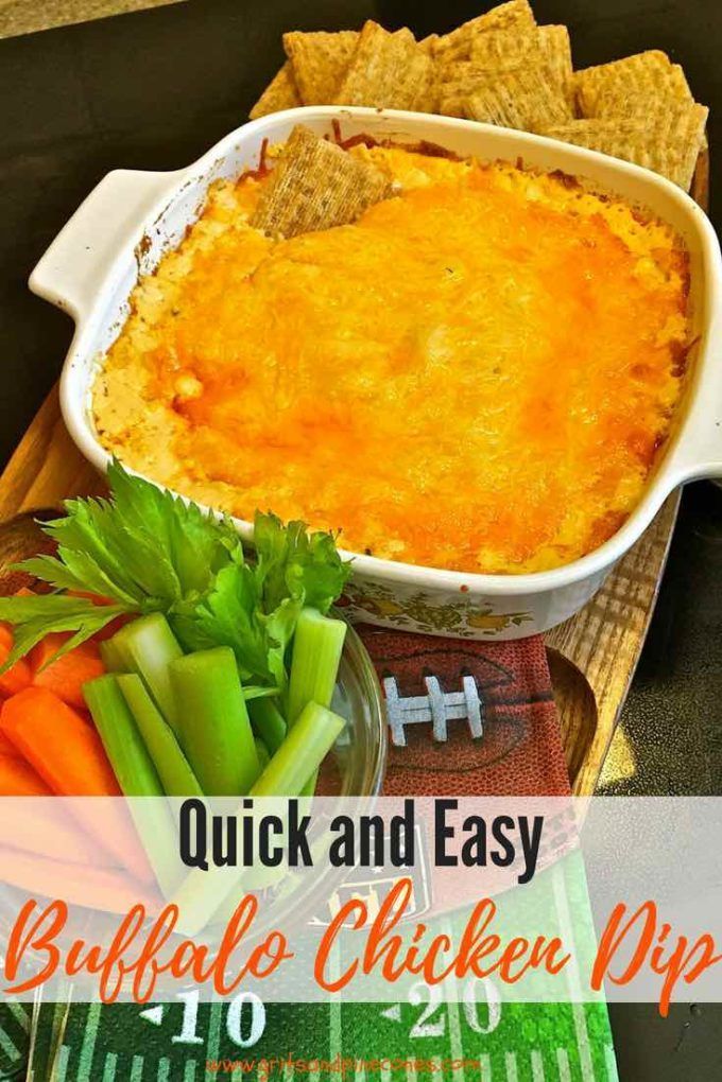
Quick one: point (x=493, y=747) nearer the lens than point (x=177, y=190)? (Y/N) Y
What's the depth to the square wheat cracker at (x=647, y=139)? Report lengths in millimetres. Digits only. 425
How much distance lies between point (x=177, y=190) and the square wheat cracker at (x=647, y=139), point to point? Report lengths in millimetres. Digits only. 136
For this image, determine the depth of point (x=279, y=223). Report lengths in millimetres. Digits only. 424
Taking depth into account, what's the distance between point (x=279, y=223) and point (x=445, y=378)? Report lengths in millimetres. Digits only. 80
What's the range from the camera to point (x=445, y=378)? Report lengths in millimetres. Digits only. 381
